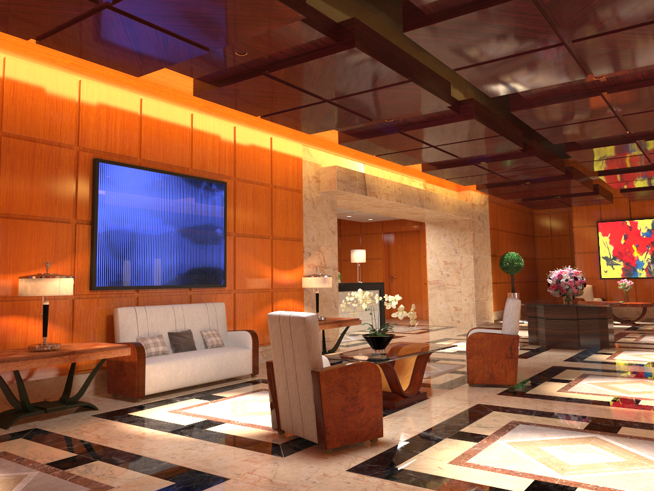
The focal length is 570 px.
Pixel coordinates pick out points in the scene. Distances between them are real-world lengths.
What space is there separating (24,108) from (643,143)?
8700mm

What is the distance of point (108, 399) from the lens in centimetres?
587

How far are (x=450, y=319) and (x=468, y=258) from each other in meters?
1.67

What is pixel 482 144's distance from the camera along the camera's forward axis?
8.89 m

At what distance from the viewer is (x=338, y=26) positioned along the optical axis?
5240 mm

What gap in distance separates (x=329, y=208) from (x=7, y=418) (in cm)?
620

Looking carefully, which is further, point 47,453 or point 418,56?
point 418,56

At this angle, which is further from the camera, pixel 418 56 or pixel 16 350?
pixel 418 56

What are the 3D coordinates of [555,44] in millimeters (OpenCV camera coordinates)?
(2090, -1632, 5181)

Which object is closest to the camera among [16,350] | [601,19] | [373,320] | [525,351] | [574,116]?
[601,19]

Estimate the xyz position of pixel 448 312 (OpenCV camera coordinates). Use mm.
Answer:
(3181, 2337, 14795)

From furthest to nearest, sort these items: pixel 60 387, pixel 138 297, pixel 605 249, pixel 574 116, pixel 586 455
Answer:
pixel 605 249 > pixel 574 116 > pixel 138 297 > pixel 60 387 > pixel 586 455

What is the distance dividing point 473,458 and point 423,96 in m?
4.08

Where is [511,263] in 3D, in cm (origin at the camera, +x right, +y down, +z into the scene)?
(521, 114, 1599)

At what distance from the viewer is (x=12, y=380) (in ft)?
17.9

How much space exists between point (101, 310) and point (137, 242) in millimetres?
871

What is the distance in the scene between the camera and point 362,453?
391cm

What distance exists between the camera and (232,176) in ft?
26.4

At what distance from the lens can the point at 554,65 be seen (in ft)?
18.4

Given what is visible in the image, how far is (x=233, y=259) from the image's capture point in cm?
798

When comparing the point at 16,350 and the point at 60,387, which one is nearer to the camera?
the point at 16,350

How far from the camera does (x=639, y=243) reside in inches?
648

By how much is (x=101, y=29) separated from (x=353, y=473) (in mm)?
3918
